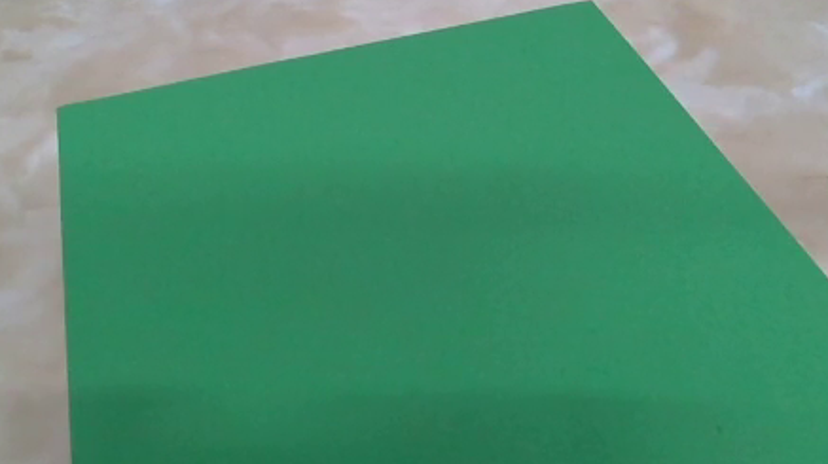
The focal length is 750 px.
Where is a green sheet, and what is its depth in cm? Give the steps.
Position in the image: (450, 345)
Endpoints: (72, 434), (825, 277)
Size in pixels = sqrt((825 - 72)^2 + (434 - 277)^2) = 769 px
Real size: about 19.1 cm
Distance from the camera = focal length * real size / size in pixels = 750 * 19.1 / 769 = 18.6 cm
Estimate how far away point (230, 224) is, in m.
0.21
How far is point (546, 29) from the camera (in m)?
0.26
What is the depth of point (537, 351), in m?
0.18
